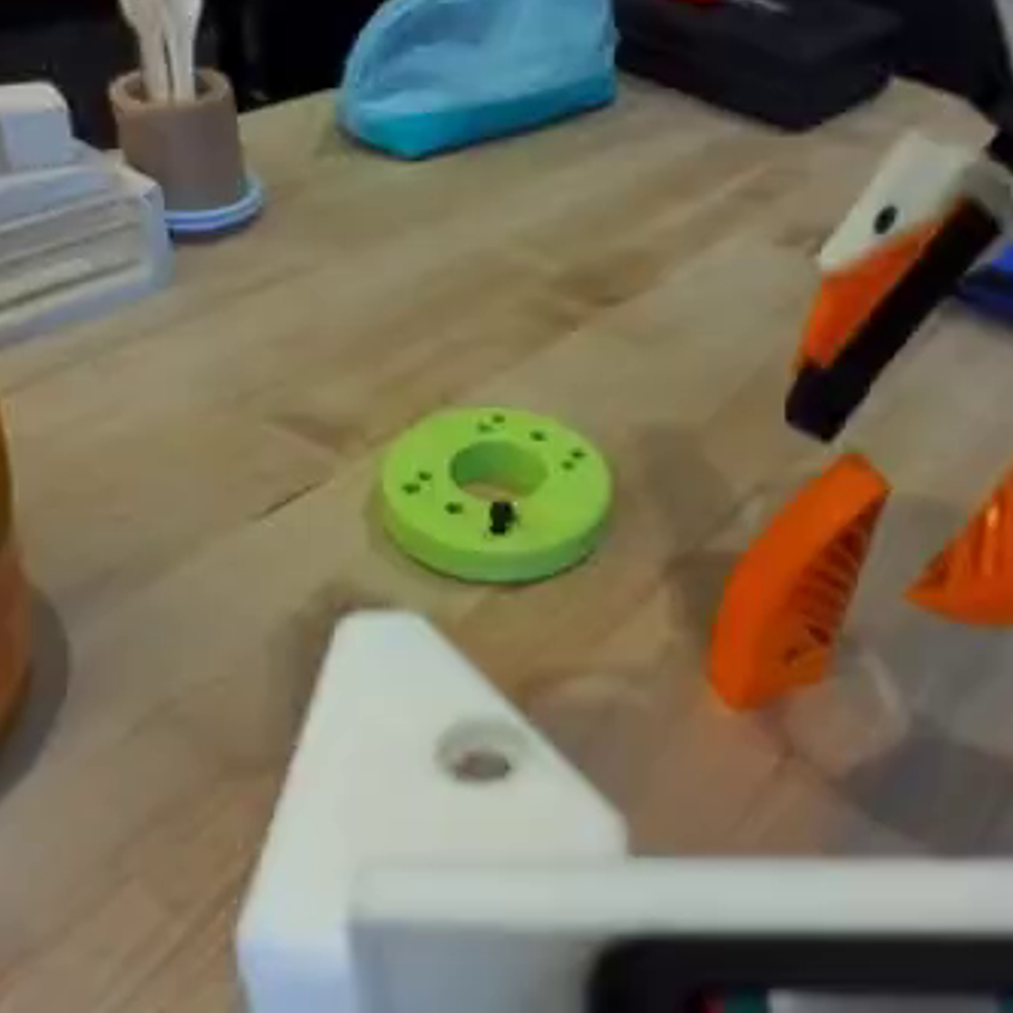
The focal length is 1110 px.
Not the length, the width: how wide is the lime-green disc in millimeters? Roughly 86mm.
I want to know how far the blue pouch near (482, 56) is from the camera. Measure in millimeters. Roughly 708mm.
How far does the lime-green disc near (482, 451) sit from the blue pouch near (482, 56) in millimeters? Roughly 374mm.
